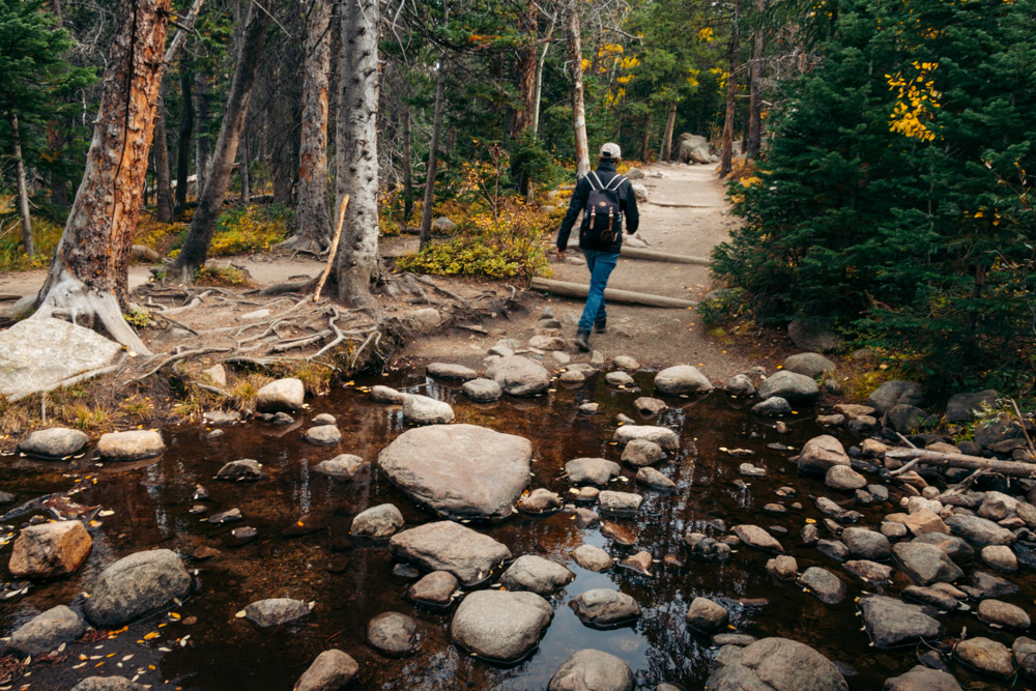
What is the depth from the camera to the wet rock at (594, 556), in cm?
424.2
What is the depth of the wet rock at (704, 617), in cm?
363.5
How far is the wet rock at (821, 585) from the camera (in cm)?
398.2
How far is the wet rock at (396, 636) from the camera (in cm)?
340.2
